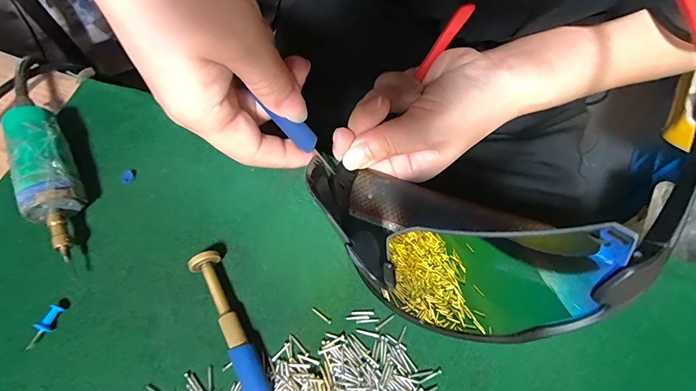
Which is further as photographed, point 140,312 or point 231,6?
point 140,312

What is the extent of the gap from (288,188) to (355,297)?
0.247 feet

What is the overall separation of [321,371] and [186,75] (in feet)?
0.480

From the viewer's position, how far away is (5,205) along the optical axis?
0.721 feet

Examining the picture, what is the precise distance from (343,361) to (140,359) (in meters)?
0.102

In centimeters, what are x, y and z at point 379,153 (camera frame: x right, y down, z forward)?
(1.8, -2.5, 21.8)

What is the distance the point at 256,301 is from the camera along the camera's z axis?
19.9 cm

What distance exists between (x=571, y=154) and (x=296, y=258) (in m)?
0.300

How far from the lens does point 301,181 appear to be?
0.739 feet

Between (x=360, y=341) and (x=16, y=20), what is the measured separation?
1440 mm

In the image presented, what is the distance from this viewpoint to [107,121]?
24.3 centimetres

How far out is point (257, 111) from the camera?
7.67 inches

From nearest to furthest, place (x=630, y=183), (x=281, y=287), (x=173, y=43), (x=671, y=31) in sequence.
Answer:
(x=173, y=43) < (x=281, y=287) < (x=671, y=31) < (x=630, y=183)

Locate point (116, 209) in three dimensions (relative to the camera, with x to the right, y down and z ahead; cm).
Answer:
(-13.6, 0.8, 22.0)

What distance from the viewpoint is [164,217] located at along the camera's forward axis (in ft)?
0.716

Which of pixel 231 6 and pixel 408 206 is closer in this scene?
pixel 231 6

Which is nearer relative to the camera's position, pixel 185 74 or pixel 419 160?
pixel 185 74

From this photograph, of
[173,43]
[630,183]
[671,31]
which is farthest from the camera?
[630,183]

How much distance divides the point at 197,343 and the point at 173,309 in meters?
0.023

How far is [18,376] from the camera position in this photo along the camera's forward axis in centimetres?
18.6

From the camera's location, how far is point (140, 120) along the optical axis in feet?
0.794

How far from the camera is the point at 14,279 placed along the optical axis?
0.669ft

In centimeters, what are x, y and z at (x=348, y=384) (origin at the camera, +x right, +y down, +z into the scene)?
(0.0, 9.1, 18.1)
